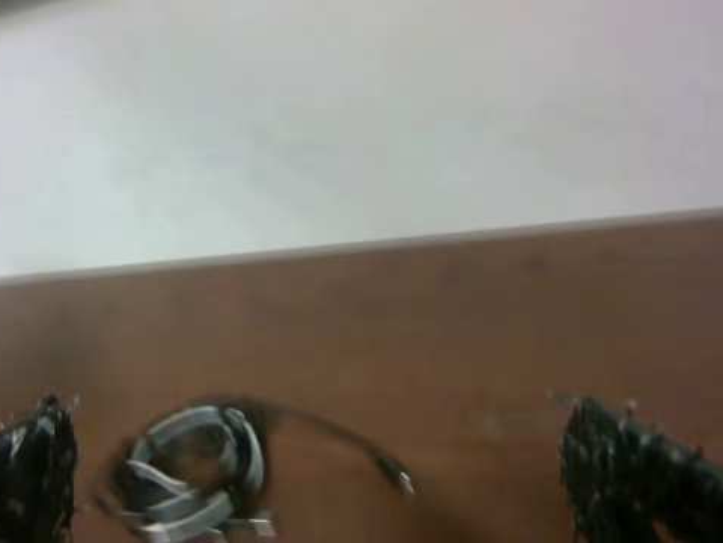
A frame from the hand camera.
The distance between the lens and point (649, 291) is 47.6 cm.
The straight-line distance between point (649, 291) and point (271, 303) is 37.5 cm.
Of point (271, 303) and point (214, 368), the one with the larger depth is point (271, 303).
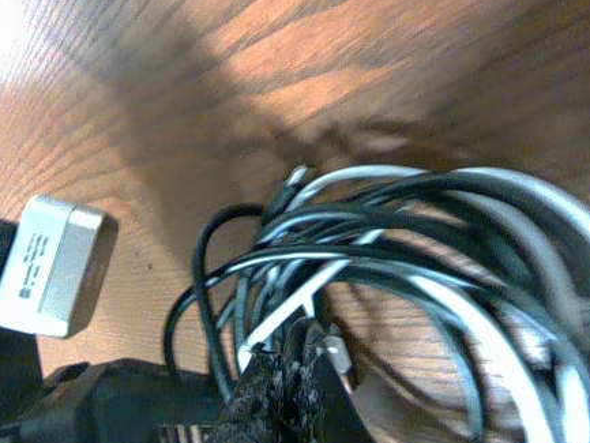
The distance between the lens and point (269, 314) is 15.1 cm.
The straight-line distance between point (519, 342) and point (252, 55) is 12.3 cm.
Of point (252, 55) and point (553, 409), the one with the larger depth is point (252, 55).
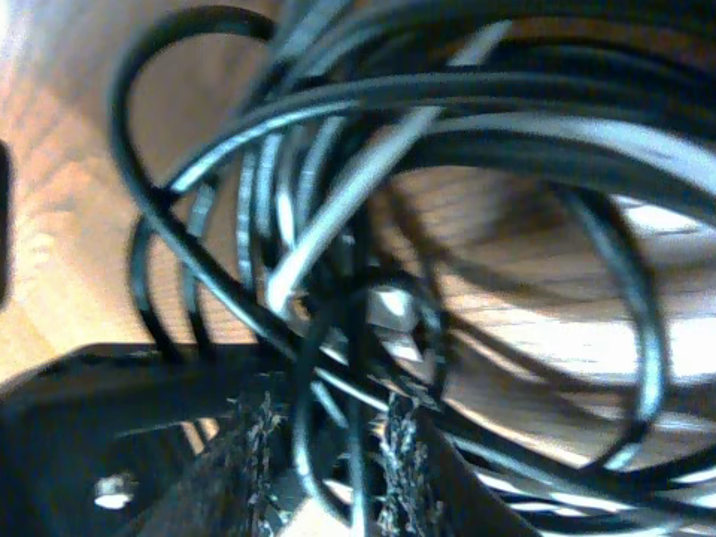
The distance between the lens and point (698, 424) is 9.2 cm.
The straight-line distance between point (698, 424) and point (476, 58) is 7.5 cm.
Of point (443, 501) and point (217, 284), the one with the larger depth is point (217, 284).
